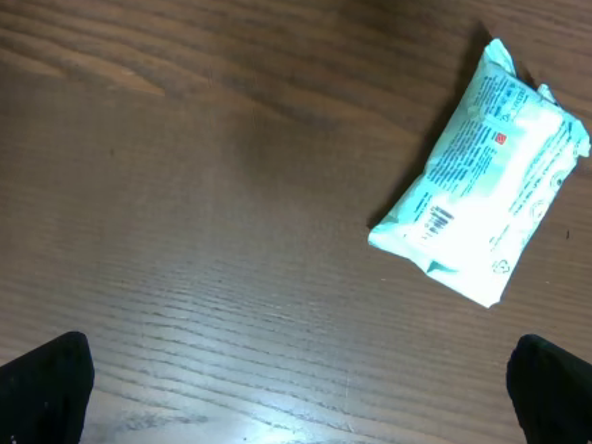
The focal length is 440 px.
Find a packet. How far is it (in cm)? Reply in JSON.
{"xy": [461, 222], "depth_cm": 23.9}
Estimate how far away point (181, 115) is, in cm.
26.0
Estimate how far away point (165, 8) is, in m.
0.260
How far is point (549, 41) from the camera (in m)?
0.270
